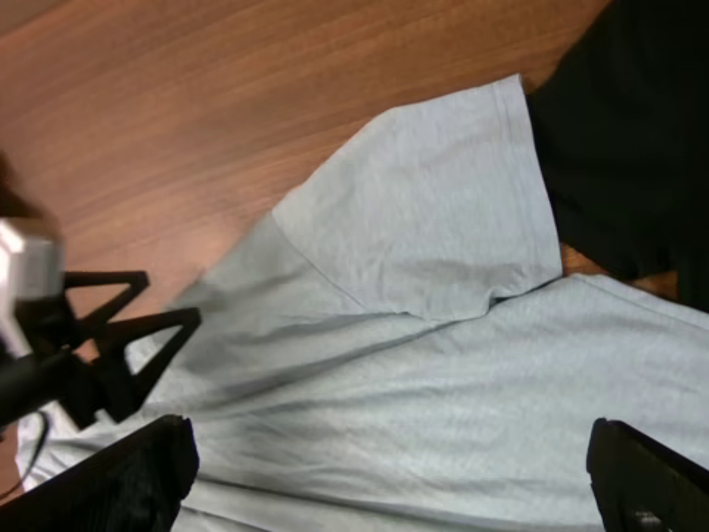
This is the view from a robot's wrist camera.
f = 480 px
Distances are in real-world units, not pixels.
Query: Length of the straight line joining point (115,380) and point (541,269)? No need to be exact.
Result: Approximately 29 cm.
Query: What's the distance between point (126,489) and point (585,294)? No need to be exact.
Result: That's roughly 31 cm.
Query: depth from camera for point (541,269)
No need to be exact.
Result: Looks like 33 cm.
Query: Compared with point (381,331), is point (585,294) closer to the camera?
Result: Yep
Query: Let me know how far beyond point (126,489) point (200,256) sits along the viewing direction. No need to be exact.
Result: About 37 cm further away.
